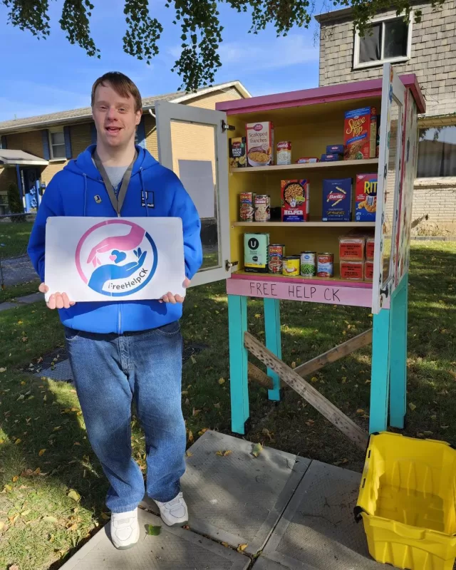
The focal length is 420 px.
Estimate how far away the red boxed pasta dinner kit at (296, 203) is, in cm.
278.3
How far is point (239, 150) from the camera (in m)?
2.816
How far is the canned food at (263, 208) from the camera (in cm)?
288.3
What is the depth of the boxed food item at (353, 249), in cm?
259.0
